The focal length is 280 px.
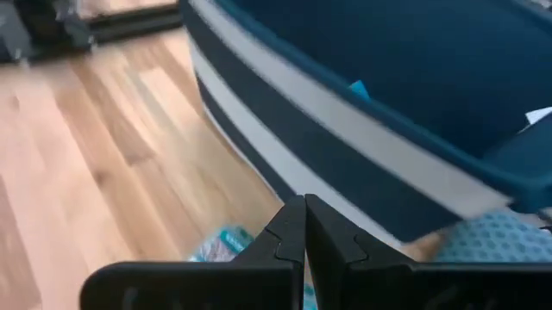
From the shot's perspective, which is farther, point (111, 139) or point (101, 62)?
point (101, 62)

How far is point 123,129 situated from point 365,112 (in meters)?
0.382

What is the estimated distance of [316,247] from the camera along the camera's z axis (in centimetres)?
8.4

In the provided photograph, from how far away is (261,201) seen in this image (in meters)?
0.391

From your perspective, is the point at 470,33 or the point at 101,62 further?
the point at 101,62

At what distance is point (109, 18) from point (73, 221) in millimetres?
422

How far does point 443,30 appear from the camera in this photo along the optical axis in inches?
13.80

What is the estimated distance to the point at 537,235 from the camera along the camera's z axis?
333 millimetres

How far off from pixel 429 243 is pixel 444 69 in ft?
0.788

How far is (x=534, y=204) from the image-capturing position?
0.455ft

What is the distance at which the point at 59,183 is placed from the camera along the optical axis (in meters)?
0.353

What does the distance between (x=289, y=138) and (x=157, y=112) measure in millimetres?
290

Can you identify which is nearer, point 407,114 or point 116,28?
point 407,114

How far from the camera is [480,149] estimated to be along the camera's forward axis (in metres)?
0.355

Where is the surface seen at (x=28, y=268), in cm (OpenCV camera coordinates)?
(-26.3, 11.8, 29.3)

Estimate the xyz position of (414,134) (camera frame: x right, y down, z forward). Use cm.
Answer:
(7.4, -1.2, 15.0)

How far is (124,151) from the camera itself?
398mm

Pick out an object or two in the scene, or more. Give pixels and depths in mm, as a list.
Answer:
- box (220, 245): 296 mm
- bin wall (362, 114): 165 mm
